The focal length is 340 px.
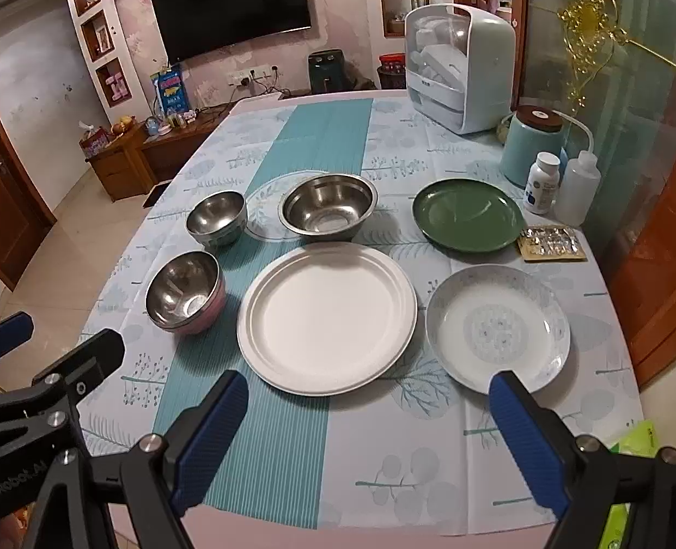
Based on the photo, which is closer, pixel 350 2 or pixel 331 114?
pixel 331 114

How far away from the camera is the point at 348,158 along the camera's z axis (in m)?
0.668

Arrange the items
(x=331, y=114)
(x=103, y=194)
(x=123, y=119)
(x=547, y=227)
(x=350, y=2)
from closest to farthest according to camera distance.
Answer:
(x=547, y=227) → (x=331, y=114) → (x=350, y=2) → (x=123, y=119) → (x=103, y=194)

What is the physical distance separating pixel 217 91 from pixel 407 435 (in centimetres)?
258.0

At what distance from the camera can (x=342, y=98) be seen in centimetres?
91.5

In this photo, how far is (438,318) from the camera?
38.8cm

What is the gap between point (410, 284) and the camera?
41.9 cm

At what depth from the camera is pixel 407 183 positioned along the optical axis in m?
0.585

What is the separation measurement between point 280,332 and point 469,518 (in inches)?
12.33

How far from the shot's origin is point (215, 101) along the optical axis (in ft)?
7.171

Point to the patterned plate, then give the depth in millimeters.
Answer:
(498, 334), 365 millimeters

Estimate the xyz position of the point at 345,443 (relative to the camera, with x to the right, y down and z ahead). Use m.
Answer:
(0.005, 0.177, 0.319)

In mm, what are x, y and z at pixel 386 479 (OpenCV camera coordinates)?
(45, 206, 287)

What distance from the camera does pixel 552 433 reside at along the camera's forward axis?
0.069m

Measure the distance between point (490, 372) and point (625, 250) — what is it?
13.34 inches

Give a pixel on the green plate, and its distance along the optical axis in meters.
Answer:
(468, 215), 0.500 meters

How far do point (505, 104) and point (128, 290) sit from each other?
87.4 centimetres

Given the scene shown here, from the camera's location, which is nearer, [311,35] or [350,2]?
[350,2]

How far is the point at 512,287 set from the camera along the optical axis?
0.393m
